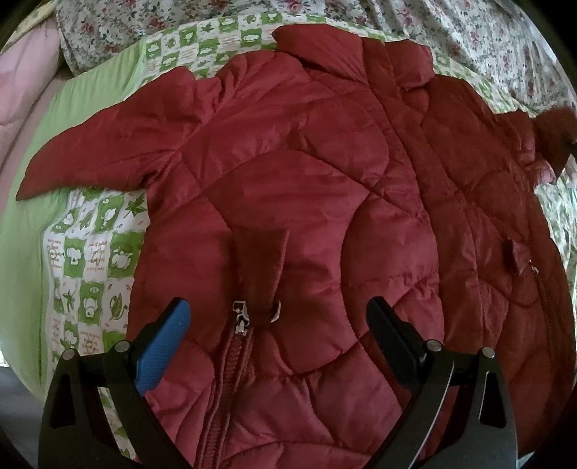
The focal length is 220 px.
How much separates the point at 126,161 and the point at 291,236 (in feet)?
0.58

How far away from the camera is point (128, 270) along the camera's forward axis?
16.5 centimetres

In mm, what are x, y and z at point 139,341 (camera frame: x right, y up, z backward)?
(-55, -41, -68)

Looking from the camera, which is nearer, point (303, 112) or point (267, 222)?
point (267, 222)

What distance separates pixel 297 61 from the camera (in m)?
0.22

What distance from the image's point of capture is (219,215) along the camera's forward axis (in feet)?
0.49

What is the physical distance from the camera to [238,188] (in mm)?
153

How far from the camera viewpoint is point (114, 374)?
0.156ft

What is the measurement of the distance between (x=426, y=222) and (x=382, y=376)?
119mm

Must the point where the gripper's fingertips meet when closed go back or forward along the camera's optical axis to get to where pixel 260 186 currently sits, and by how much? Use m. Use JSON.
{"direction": "forward", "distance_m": 0.021}

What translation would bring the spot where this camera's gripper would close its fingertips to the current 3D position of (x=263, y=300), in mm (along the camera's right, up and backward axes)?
(-8, -2, 7)

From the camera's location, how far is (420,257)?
0.14 meters

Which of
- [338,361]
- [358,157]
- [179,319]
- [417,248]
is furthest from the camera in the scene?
[358,157]

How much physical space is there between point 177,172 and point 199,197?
1.34 inches

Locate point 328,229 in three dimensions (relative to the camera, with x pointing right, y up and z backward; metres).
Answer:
(0.033, 0.004, -0.140)

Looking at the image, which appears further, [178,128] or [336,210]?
[178,128]

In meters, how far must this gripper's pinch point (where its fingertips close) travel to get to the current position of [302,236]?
0.04

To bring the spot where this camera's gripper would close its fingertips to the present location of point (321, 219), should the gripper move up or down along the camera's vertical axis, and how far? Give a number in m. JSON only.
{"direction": "up", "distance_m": 0.045}

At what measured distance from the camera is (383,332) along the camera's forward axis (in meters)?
0.09

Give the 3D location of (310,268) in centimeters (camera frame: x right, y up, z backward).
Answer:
(2.0, -2.0, -13.2)

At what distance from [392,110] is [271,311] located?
25.0 cm

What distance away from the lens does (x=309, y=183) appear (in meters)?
0.15

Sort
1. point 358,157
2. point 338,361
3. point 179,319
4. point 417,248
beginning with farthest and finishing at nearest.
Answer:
1. point 358,157
2. point 417,248
3. point 338,361
4. point 179,319

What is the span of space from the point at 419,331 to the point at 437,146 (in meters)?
0.19

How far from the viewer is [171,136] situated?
172 mm

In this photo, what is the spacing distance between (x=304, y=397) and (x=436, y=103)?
367 millimetres

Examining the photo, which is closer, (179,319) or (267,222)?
(179,319)
